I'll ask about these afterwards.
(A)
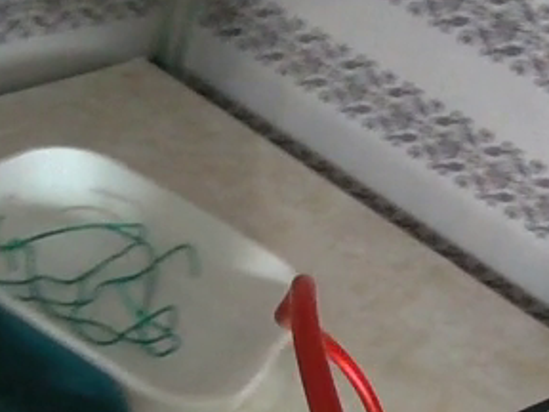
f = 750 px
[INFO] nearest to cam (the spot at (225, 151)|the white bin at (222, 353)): the white bin at (222, 353)
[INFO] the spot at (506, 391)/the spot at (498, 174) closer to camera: the spot at (506, 391)
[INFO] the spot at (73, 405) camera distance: 44 centimetres
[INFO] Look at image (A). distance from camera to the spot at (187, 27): 91 centimetres
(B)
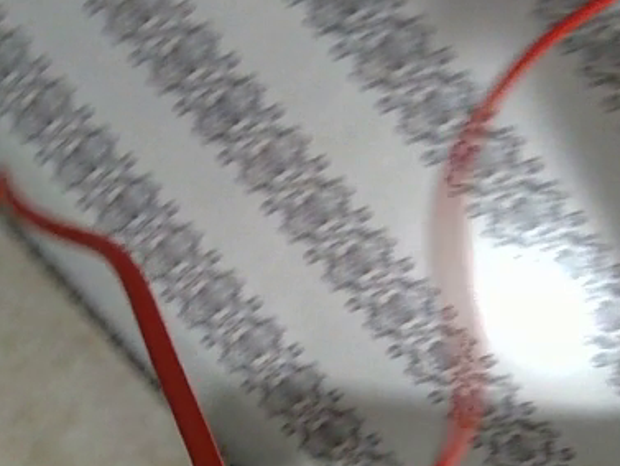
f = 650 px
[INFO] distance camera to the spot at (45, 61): 58 centimetres
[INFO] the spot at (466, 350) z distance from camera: 61 centimetres
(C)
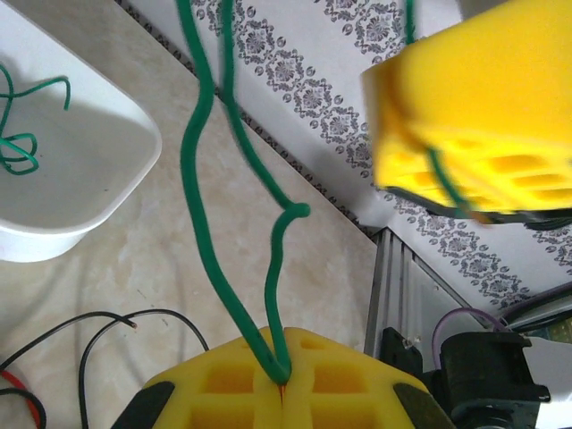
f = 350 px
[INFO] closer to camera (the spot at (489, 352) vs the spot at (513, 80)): the spot at (513, 80)
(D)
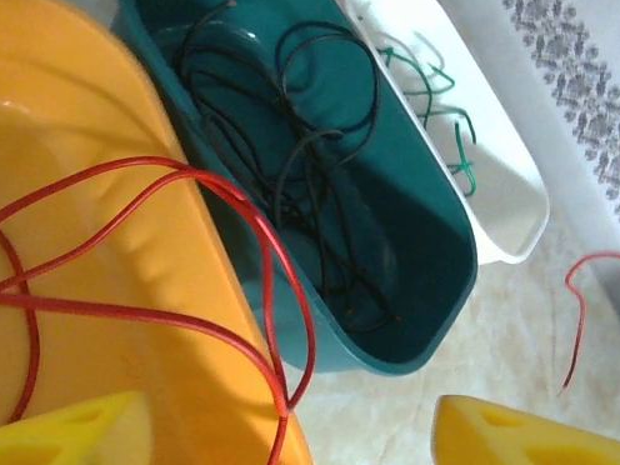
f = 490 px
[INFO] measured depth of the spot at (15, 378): 18 centimetres
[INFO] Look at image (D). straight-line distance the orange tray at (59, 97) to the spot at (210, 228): 10 centimetres
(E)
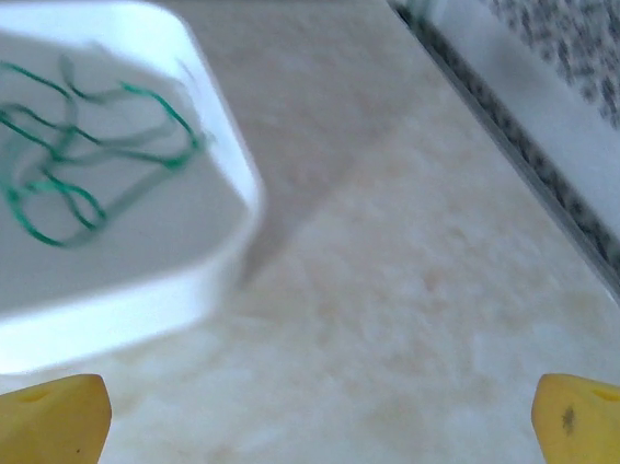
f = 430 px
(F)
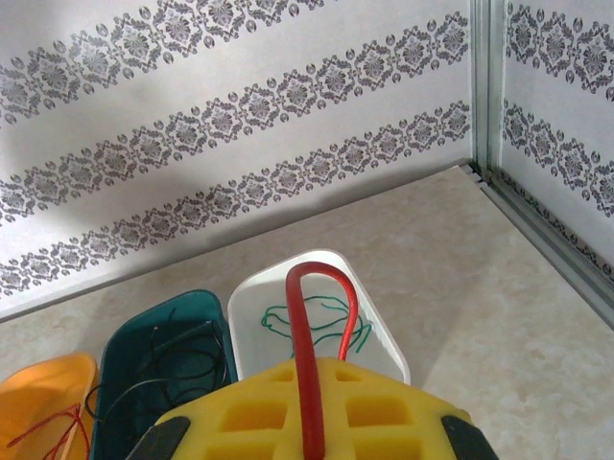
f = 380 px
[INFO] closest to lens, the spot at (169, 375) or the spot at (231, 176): the spot at (169, 375)
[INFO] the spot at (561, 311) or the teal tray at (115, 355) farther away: the teal tray at (115, 355)
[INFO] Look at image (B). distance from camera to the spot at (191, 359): 63 centimetres
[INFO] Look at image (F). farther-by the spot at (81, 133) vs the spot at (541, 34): 10 centimetres
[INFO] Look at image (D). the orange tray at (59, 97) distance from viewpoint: 21 centimetres
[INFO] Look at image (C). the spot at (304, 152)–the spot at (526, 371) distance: 42 centimetres
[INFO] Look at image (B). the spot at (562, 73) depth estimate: 56 centimetres
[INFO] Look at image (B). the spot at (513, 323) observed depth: 60 centimetres
